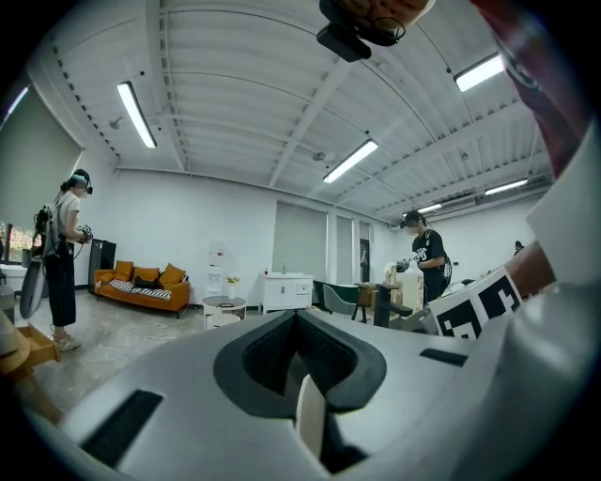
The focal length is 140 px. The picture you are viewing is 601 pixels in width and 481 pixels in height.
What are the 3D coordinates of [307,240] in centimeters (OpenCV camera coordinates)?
(26.0, 0.7, 346.5)

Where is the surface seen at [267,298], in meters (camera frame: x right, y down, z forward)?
(-0.515, 0.998, 2.321)

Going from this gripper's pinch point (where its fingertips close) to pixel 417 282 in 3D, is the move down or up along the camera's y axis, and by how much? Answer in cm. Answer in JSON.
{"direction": "down", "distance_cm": 12.1}

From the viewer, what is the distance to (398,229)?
15.575 ft

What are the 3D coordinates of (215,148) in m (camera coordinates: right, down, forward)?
(-1.403, -1.587, 1.993)

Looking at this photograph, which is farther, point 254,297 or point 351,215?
point 351,215

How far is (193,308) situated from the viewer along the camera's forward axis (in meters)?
2.152

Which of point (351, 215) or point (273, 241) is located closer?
point (273, 241)

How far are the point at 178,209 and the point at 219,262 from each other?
1375 millimetres

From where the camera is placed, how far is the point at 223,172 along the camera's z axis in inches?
101.08

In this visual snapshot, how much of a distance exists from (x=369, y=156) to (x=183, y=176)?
3.626 m

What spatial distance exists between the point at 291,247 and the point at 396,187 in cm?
292.7

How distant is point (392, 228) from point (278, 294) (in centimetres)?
486.8

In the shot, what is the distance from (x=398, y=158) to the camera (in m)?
1.957

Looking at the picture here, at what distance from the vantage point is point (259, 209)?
2967mm

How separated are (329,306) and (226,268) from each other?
2.042m

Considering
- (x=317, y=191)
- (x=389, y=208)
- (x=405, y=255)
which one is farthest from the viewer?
(x=405, y=255)

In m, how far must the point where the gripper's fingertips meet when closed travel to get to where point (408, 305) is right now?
0.636

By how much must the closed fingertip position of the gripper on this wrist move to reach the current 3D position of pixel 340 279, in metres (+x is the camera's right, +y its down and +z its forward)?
(1.187, 1.017, 3.619)

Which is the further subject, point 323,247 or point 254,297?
point 323,247

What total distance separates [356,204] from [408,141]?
2.458 metres

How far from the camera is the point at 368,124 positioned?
4.806 ft

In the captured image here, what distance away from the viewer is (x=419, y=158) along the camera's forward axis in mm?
1697

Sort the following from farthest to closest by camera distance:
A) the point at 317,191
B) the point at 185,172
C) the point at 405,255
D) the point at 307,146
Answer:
1. the point at 405,255
2. the point at 317,191
3. the point at 185,172
4. the point at 307,146

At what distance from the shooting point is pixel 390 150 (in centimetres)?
183.7

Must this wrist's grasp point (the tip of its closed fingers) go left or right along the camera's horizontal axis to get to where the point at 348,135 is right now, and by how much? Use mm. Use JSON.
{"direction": "right", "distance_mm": 746}

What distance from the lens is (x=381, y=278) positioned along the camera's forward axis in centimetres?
434.6
